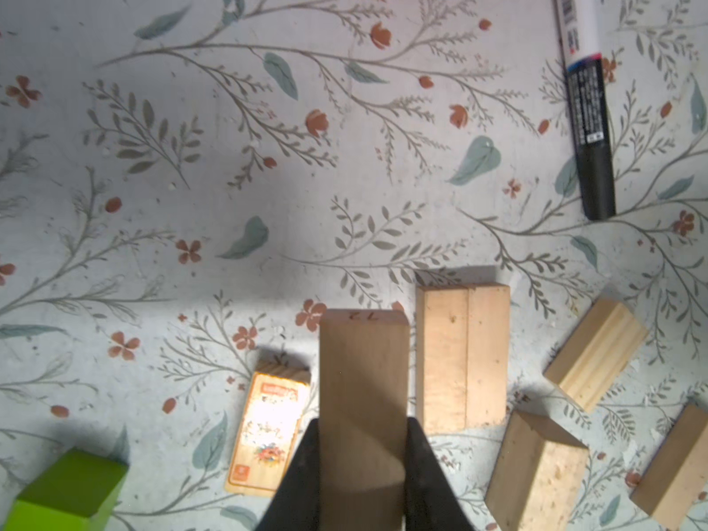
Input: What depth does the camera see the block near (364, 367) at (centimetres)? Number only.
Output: 8.2
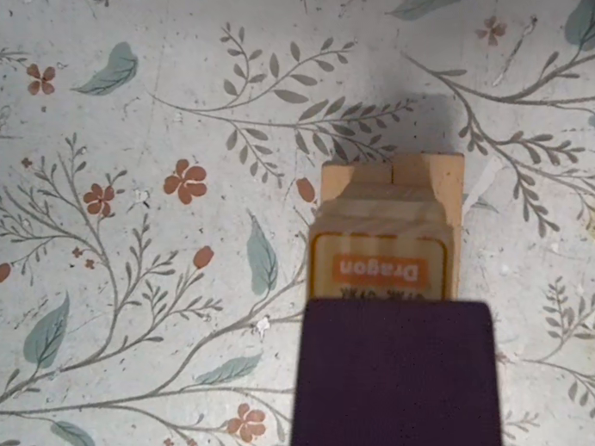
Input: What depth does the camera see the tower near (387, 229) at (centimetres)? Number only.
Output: 11.3
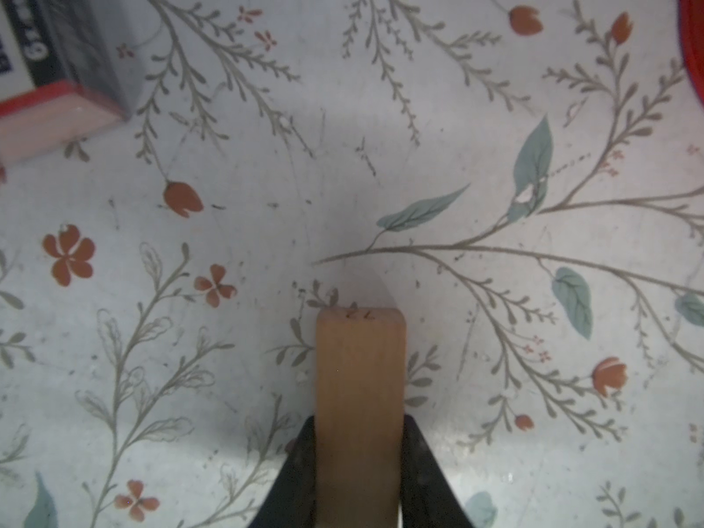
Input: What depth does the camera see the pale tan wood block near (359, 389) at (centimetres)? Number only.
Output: 8.2
